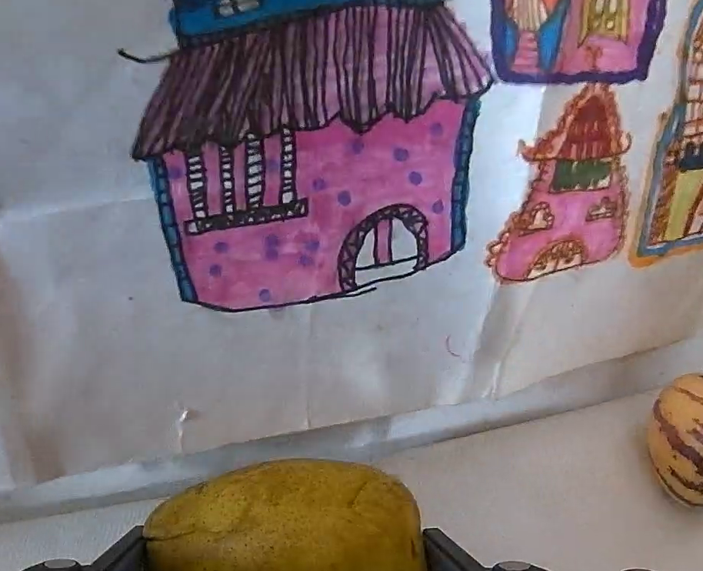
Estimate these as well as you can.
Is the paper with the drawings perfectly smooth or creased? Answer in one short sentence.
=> The paper is creased.
Which is the more distant of the point at (634, 510) and the point at (45, 411)? Reply in plain English.
=> It's the point at (634, 510).
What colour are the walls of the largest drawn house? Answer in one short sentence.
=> The walls of the largest drawn house are pink.
Work out which of the point at (694, 386) and the point at (8, 435) is closer to the camera. Reply in plain English.
=> Looks like the point at (8, 435).
How far back from the lens is the point at (279, 229)? Reply in plain English.
=> The camera is 0.134 metres from the point at (279, 229).
quick check: the point at (584, 358) or the yellow-green pear @ (290, 556) closer to cam? Reply in plain English.
=> the yellow-green pear @ (290, 556)
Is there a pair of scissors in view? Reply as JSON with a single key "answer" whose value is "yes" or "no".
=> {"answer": "no"}
